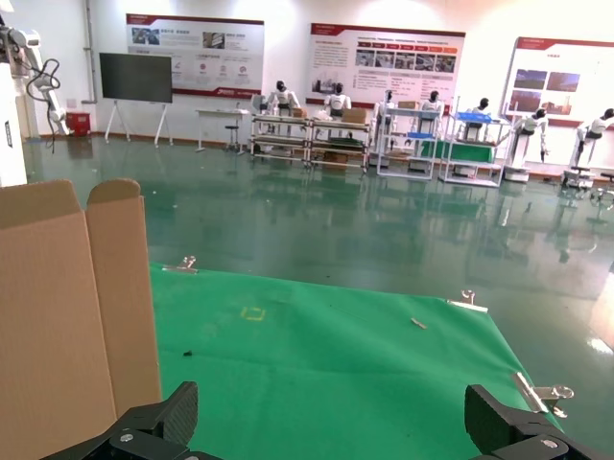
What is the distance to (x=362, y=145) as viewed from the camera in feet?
19.275

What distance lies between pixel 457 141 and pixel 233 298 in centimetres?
501.0

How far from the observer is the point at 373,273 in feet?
8.756

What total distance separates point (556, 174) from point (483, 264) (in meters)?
3.739

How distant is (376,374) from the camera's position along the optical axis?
1.721ft

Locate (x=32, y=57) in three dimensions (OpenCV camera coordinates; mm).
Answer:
(-1857, -1179, 2492)

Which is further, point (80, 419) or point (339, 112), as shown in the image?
point (339, 112)

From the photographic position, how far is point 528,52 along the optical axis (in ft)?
16.919

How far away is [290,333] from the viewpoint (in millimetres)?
604

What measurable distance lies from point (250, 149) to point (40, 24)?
368.7 centimetres

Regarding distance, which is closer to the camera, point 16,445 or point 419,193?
point 16,445

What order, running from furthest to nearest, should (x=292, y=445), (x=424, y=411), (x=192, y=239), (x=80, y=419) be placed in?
1. (x=192, y=239)
2. (x=424, y=411)
3. (x=292, y=445)
4. (x=80, y=419)

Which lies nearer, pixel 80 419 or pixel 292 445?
pixel 80 419

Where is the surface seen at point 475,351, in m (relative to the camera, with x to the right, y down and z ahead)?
(0.264, 0.189, 0.594)

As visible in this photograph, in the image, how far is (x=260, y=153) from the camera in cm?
632.5

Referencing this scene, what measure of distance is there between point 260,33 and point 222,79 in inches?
37.76

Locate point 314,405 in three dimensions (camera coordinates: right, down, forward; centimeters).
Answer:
(0.6, 21.3, 46.0)

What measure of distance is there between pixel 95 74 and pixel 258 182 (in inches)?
161.91

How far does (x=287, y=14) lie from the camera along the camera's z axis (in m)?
5.757

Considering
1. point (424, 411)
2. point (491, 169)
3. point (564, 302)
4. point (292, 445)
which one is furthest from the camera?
point (491, 169)

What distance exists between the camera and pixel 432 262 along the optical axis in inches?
109.76

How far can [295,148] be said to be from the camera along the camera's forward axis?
20.325 ft

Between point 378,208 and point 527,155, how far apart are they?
2943 mm
